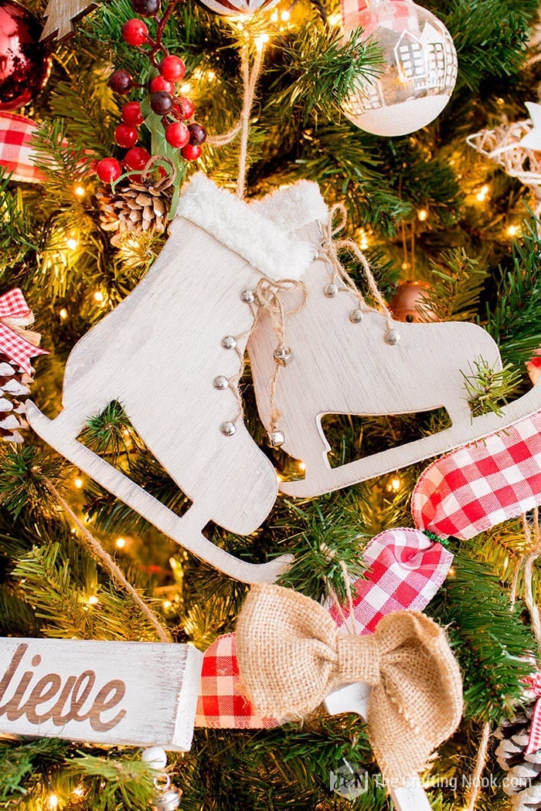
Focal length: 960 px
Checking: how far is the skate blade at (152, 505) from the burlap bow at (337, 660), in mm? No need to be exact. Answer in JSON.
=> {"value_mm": 118}
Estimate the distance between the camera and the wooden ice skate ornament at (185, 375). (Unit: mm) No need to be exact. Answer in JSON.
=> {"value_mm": 473}
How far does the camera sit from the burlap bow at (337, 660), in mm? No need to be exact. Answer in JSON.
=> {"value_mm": 414}
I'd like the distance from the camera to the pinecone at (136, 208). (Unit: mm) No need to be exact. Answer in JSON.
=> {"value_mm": 465}
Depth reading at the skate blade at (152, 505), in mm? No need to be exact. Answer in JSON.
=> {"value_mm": 466}
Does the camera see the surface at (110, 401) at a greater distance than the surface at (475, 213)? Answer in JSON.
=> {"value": false}
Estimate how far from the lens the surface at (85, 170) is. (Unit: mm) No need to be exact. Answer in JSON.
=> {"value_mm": 496}
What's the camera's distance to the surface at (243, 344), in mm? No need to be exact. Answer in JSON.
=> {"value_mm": 482}
